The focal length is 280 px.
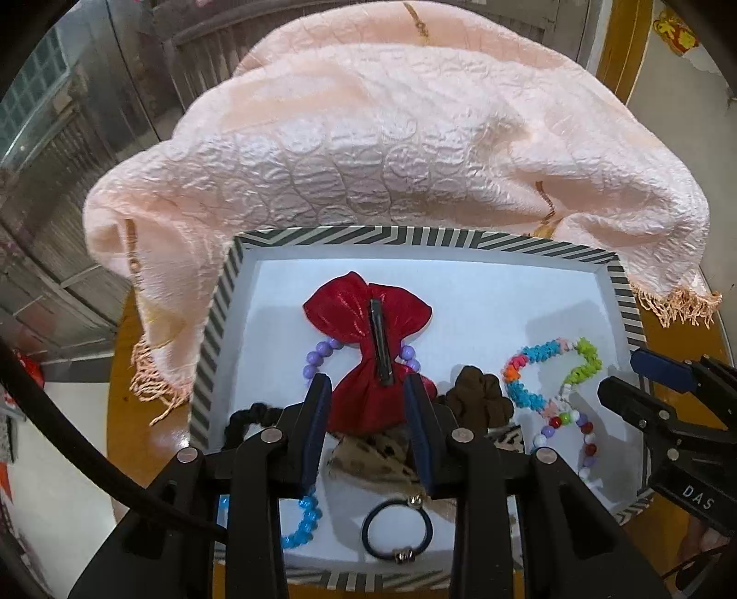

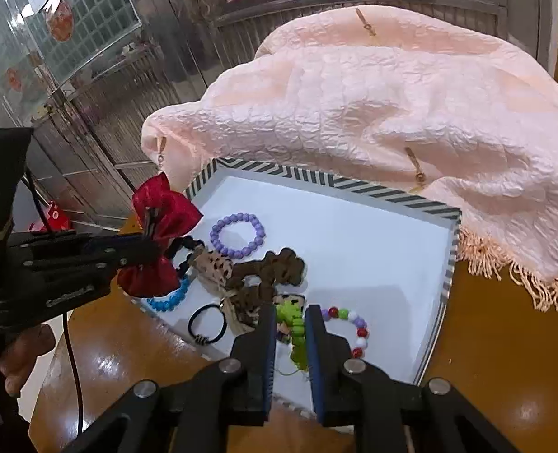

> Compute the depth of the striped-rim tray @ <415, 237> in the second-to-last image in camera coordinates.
approximately 0.194 meters
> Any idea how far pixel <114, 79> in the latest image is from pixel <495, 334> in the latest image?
approximately 1.105 meters
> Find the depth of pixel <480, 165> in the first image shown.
approximately 0.167 meters
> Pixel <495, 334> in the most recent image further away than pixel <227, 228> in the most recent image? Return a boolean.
false
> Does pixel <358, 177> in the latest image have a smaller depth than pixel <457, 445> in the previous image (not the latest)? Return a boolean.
false
